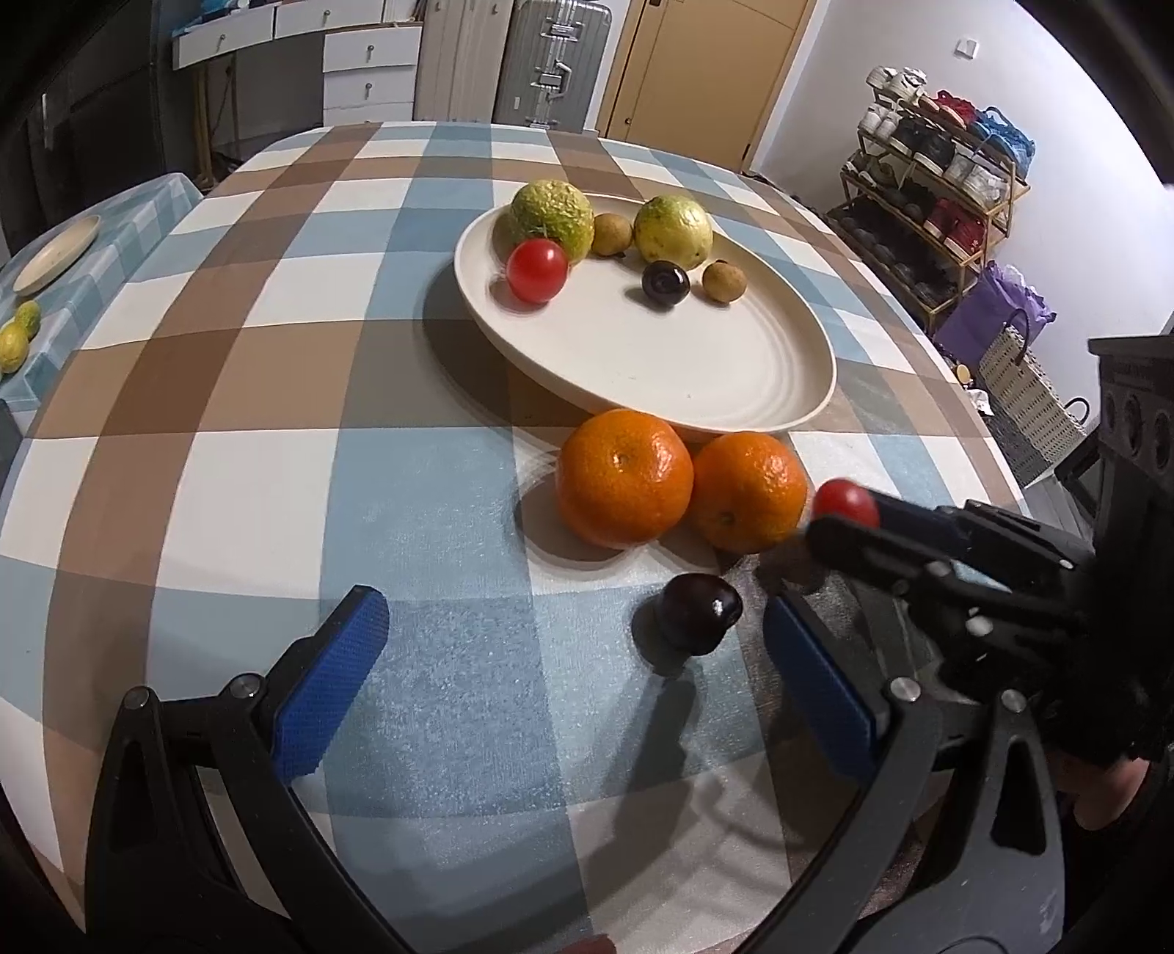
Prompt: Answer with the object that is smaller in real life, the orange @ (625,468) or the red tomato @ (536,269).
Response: red tomato

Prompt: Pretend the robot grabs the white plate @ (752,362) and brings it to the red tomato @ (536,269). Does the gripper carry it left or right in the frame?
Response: left

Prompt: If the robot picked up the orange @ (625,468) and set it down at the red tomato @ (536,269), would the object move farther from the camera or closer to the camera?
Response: farther

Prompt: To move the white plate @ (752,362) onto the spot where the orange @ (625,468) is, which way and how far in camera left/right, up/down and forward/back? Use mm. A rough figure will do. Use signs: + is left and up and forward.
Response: 84, -57, -103

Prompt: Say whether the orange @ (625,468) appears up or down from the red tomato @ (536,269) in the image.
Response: down

